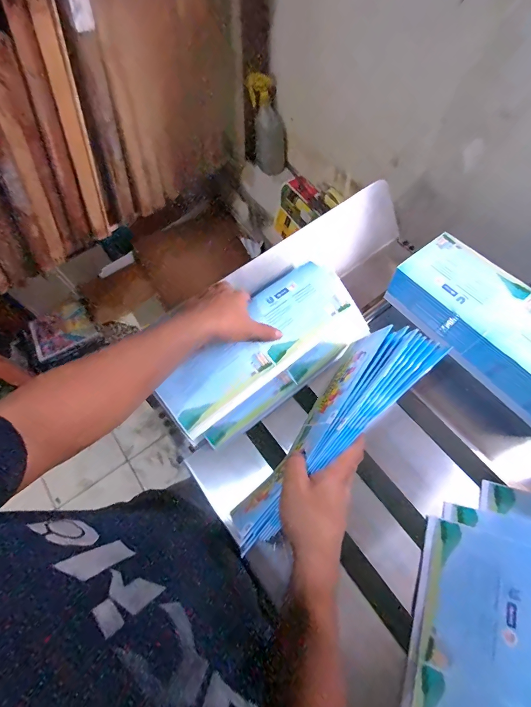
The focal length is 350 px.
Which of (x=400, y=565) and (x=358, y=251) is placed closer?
(x=400, y=565)

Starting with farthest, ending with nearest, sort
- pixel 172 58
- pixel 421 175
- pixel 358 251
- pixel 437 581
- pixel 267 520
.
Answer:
pixel 172 58, pixel 421 175, pixel 358 251, pixel 437 581, pixel 267 520

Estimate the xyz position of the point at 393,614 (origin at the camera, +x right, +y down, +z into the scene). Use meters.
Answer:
(0.158, 0.322, 0.429)

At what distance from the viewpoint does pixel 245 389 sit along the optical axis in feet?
1.601

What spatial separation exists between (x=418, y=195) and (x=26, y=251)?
101.3 cm

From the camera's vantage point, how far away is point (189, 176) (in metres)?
1.163

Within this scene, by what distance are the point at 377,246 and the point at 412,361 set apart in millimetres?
312

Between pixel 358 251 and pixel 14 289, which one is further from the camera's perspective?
pixel 14 289

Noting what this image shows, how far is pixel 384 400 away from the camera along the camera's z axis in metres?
0.414

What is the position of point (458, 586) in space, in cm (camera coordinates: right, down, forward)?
(22.6, 27.3, 40.9)

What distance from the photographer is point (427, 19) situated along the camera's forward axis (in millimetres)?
595

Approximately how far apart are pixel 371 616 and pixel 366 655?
39mm

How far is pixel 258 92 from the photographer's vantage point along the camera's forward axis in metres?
0.993

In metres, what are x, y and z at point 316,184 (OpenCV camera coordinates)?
(0.163, -0.538, 1.107)

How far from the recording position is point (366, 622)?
0.441 meters

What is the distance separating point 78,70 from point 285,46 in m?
0.511

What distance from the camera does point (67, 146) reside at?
2.783 feet

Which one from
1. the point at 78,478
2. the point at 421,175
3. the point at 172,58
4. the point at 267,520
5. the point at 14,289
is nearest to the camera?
the point at 267,520

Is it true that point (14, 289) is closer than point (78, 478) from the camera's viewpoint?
Yes

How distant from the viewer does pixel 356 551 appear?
490mm

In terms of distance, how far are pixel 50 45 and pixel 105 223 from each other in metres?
0.430

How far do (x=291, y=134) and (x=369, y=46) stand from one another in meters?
0.377

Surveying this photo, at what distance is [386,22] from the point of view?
661 mm
